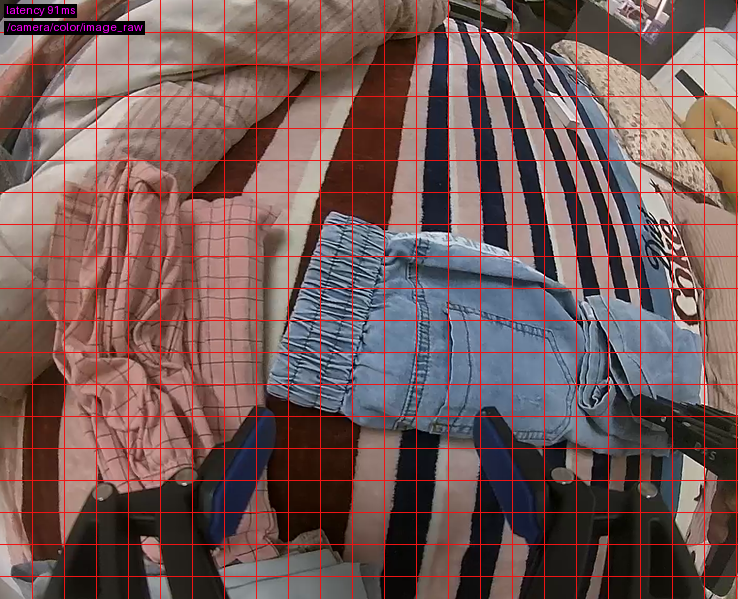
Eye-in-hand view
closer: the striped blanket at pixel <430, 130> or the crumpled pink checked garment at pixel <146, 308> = crumpled pink checked garment
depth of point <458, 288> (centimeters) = 25
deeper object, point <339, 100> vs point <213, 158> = point <339, 100>
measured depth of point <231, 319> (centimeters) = 21
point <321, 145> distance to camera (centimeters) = 35
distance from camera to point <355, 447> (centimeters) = 23
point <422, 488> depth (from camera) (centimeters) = 22
